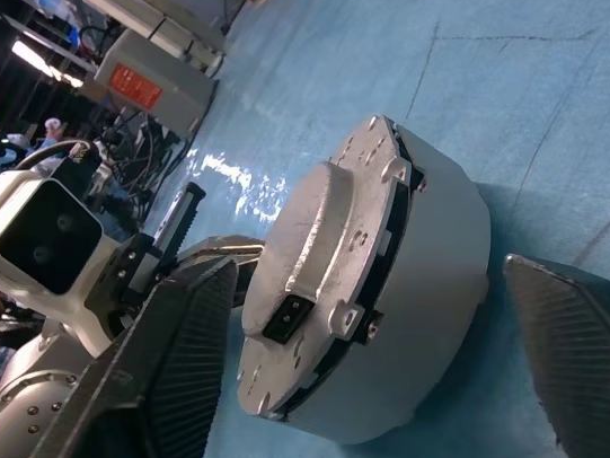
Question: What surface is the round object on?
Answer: A scuffed blue surface

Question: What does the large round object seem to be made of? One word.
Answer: Metal

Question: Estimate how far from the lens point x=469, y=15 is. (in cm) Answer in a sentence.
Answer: Point x=469, y=15 lies at roughly 19.9 cm from the camera.

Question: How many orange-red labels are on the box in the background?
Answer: There is one orange-red label.

